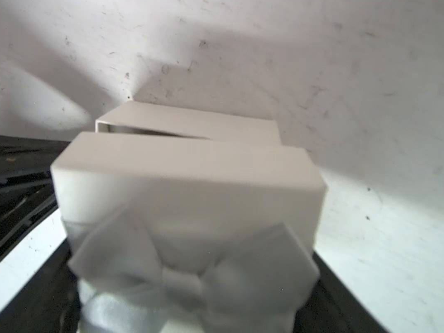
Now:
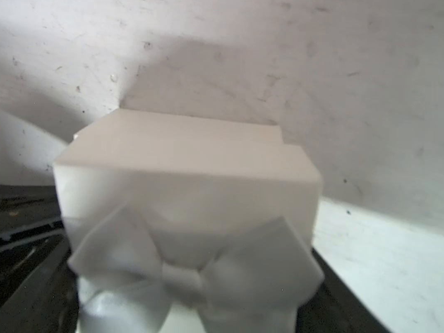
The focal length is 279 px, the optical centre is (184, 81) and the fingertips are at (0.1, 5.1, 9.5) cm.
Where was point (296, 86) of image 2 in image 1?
[337, 99]
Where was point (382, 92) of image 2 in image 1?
[412, 113]
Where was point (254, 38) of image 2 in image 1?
[305, 51]
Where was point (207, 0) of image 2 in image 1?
[267, 11]
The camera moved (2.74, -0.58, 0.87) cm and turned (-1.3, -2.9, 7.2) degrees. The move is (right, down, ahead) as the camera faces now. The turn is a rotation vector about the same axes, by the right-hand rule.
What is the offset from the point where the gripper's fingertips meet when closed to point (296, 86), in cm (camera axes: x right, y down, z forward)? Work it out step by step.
Same point in image 1: (337, 99)
Lens distortion: small
Corrected for the turn = (337, 99) rotated by (1.3, 2.9, -7.2) degrees = (356, 72)
Shift in x = 356 - 296 = 60 px
Pixels from centre = 356 - 184 = 172 px
Depth = (focal length * move right - pixels from centre * move ahead) / shift = (279 * 2.74 - 172 * 0.87) / 60 = (764.46 - 149.64) / 60 = 614.82 / 60 = 10.2 cm
Right of the camera = (x - centre x) * depth / focal length = (296 - 184) * 10.2 / 279 = 4.1 cm
Down from the camera = (y - centre y) * depth / focal length = (86 - 81) * 10.2 / 279 = 0.2 cm
Offset = (right, down, depth) - fingertips = (4.1, 0.2, 10.2) - (0.1, 5.1, 9.5) = (4.0, -4.9, 0.7) cm
Between the fingers? no
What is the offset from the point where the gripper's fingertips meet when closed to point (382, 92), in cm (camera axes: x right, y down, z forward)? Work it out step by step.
Same point in image 1: (412, 113)
Lens distortion: small
Corrected for the turn = (412, 113) rotated by (1.3, 2.9, -7.2) degrees = (438, 77)
Shift in x = 438 - 382 = 56 px
Pixels from centre = 438 - 184 = 254 px
Depth = (focal length * move right - pixels from centre * move ahead) / shift = (279 * 2.74 - 254 * 0.87) / 56 = (764.46 - 220.98) / 56 = 543.48 / 56 = 9.7 cm
Right of the camera = (x - centre x) * depth / focal length = (382 - 184) * 9.7 / 279 = 6.9 cm
Down from the camera = (y - centre y) * depth / focal length = (92 - 81) * 9.7 / 279 = 0.4 cm
Offset = (right, down, depth) - fingertips = (6.9, 0.4, 9.7) - (0.1, 5.1, 9.5) = (6.8, -4.7, 0.2) cm
Between the fingers? no
